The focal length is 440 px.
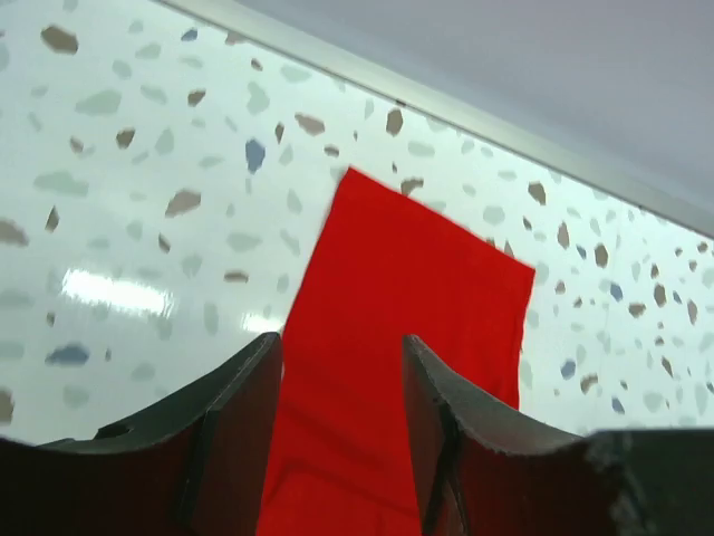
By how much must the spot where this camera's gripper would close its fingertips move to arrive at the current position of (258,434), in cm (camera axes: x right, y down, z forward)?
(-1.9, 1.8, -3.5)

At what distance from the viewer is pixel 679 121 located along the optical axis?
0.998 feet

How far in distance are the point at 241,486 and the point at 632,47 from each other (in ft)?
0.996

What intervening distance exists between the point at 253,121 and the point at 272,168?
0.106 ft

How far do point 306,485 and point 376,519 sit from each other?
0.052 m

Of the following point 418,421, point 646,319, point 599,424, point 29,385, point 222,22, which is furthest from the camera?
point 646,319

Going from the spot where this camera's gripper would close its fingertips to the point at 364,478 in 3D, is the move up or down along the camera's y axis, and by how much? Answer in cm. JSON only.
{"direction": "down", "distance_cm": 10.4}

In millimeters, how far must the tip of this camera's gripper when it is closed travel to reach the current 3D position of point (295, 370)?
126

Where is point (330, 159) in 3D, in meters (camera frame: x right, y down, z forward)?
(-0.022, -0.075, 0.290)

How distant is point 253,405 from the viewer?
107 mm

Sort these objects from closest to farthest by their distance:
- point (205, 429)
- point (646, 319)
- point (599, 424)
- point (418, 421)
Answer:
point (205, 429), point (418, 421), point (599, 424), point (646, 319)

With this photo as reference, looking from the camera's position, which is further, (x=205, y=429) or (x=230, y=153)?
(x=230, y=153)

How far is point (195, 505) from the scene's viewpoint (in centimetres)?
7.0

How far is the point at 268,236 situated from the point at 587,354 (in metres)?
0.260

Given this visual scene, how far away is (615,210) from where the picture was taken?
0.366 meters

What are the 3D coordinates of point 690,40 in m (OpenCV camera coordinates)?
(0.183, -0.129, 0.242)

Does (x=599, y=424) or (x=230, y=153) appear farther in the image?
(x=599, y=424)

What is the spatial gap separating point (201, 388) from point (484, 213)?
269 mm

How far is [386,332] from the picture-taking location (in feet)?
0.937

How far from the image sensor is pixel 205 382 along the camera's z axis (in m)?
0.100

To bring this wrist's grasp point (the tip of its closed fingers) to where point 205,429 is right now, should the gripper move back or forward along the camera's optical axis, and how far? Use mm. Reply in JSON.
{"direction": "back", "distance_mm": 73}

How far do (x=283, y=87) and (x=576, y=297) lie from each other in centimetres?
26.9

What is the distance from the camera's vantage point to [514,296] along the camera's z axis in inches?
12.71

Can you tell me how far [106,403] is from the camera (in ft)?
0.765

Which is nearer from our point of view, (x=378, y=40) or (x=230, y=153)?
(x=230, y=153)

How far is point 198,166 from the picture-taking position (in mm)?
262

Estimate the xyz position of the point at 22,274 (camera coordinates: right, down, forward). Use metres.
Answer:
(-0.181, 0.001, 0.228)
